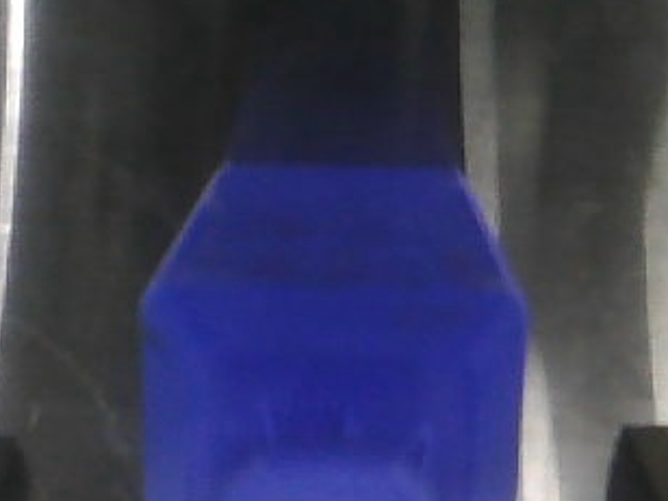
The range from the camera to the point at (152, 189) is 7.3 inches.
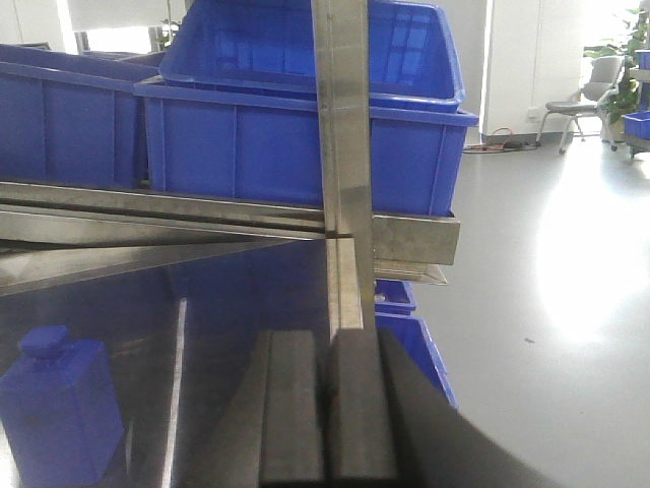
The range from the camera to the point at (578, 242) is 94.4 inches.
